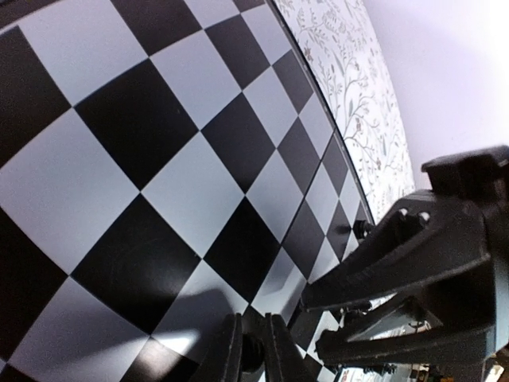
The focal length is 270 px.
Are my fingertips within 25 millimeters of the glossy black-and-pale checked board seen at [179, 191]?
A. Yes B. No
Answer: B
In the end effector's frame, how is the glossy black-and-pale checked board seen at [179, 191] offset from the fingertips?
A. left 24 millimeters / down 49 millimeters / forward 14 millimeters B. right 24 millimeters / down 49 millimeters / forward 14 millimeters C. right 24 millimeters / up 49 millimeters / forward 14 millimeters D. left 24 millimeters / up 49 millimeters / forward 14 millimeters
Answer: D
